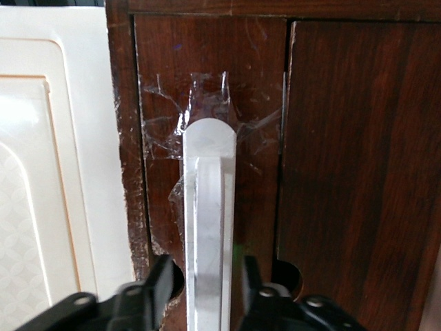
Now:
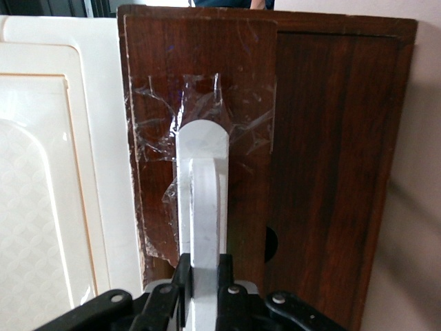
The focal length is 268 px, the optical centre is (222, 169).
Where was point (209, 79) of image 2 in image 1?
[216, 77]
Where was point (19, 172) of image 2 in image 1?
out of view
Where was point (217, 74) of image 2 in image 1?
[225, 73]
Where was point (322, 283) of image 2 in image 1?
out of view
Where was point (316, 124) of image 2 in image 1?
[356, 138]
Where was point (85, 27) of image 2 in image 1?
[69, 19]
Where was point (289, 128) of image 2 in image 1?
[320, 143]
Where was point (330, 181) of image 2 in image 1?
[372, 209]
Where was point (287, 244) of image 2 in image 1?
[314, 284]
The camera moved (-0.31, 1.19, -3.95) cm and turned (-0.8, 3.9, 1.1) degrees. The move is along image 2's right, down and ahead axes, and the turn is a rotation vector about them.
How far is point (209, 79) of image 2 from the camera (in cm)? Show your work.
Match in image 1: (216, 77)
Lens distortion: small
With the camera's turn undone = (216, 77) rotated by (0.8, -3.9, -1.1) degrees = (196, 73)
Shift in x = 196 − 209 = -13 px
Pixels from centre = 196 − 222 = -26 px
Depth = (focal length × move right − pixels from centre × move ahead) ÷ shift = (268 × (-0.31) − (-26) × (-3.95)) ÷ (-13) = (-83.08 − 102.7) ÷ (-13) = -185.78 ÷ (-13) = 14.3 cm
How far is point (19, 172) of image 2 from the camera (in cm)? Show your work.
Match in image 1: out of view, so can't triangulate
Depth by eye ≈ 19.8 cm
